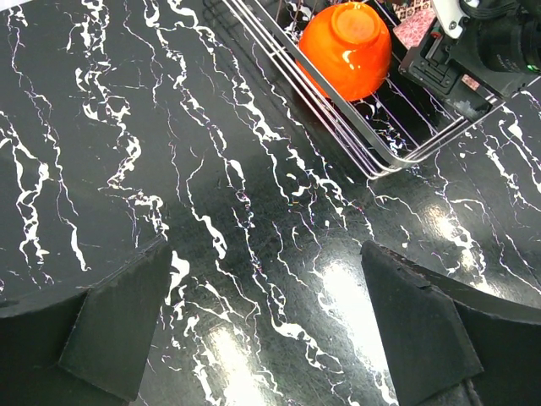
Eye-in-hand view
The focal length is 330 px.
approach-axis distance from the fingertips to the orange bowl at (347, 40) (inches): 10.4
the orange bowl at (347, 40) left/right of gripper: right
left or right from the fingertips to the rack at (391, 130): right
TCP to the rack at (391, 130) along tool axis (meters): 0.251
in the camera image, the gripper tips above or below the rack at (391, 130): below
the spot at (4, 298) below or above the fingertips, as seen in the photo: below
